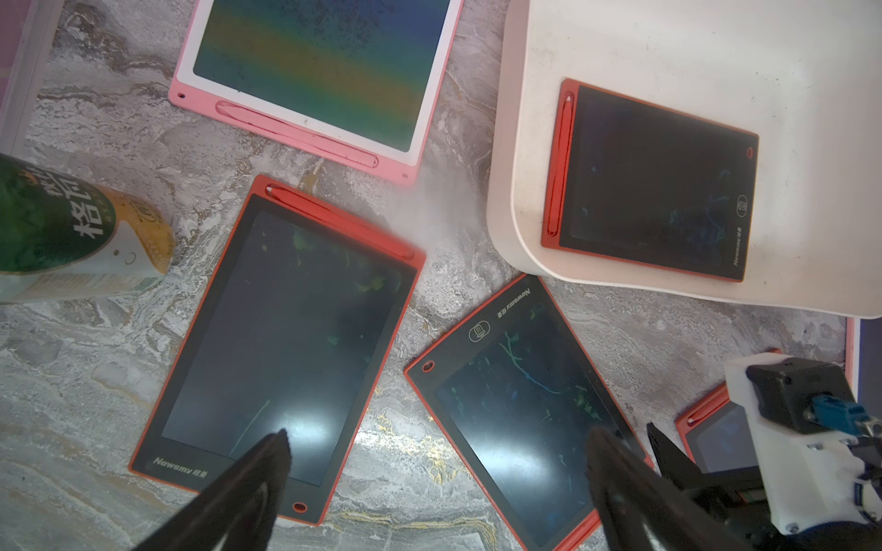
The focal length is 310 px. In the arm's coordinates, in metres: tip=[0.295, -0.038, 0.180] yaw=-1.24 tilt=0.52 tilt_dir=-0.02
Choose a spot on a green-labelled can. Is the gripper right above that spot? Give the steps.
Green-labelled can: at (72, 229)
Going straight down, the gripper lands at: (399, 338)
Error right in the image ~ -0.161 m
Error up in the image ~ 0.071 m
Image right, in the arm's axes = (cos(yaw), sin(yaw)) = (cos(-1.24), sin(-1.24)) = (0.325, -0.946)
Image up, in the arm's axes = (-sin(yaw), cos(yaw)) = (0.946, 0.325)
Move = error right * image right + error up * image up = -0.161 * (0.325, -0.946) + 0.071 * (0.946, 0.325) = (0.015, 0.175) m
New position = tip + move = (0.295, -0.038) + (0.015, 0.175) = (0.310, 0.137) m
Distance to move = sqrt(0.015**2 + 0.175**2) = 0.176 m
Lined up (within 0.02 m)? 0.176 >= 0.02, so no
